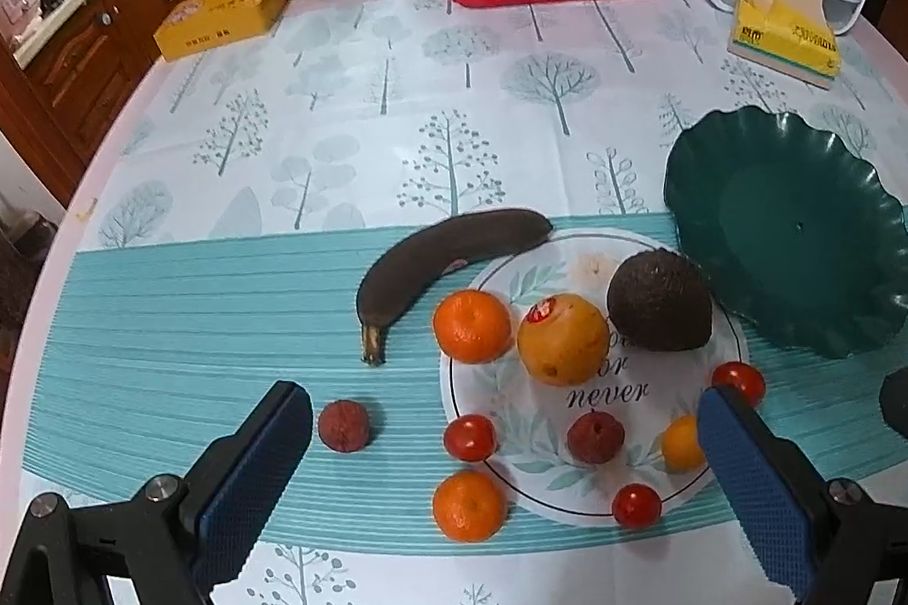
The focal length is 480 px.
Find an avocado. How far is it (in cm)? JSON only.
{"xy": [656, 297], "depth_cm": 26.3}
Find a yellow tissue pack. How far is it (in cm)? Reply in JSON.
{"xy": [782, 30], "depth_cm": 42.6}
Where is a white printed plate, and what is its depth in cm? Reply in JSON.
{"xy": [643, 388], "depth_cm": 28.2}
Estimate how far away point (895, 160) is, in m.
0.39
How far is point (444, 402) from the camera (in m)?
0.28
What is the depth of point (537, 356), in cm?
25.7
